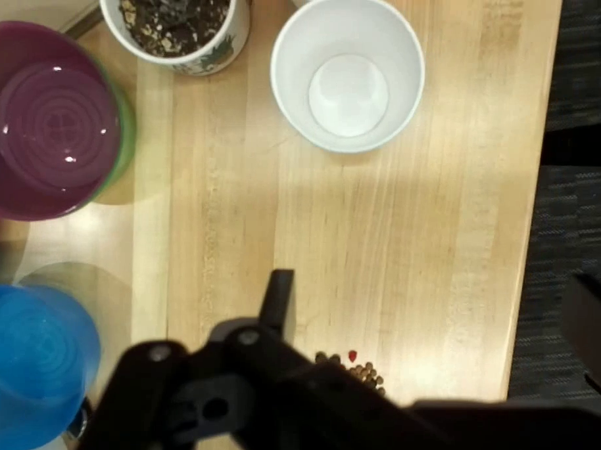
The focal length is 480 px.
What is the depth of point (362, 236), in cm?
34.7
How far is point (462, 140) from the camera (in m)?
0.335
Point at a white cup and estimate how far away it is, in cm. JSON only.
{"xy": [348, 63], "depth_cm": 32.4}
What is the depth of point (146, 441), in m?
0.081
